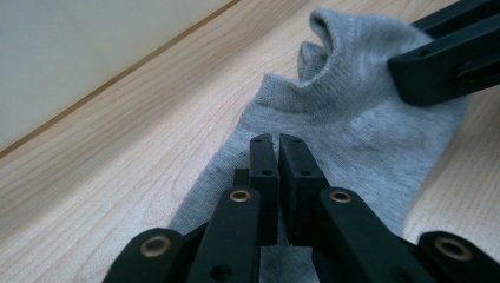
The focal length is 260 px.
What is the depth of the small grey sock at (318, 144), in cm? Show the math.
True size ≈ 7.5 cm
Edges: (252, 101), (409, 204)
Apparent size = √((409 - 252)² + (204 - 101)²) = 188 px
Depth = focal length · true size / apparent size = 260 · 7.5 / 188 = 10.4 cm
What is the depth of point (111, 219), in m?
0.108
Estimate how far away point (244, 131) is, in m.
0.113
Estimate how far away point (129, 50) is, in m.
0.140
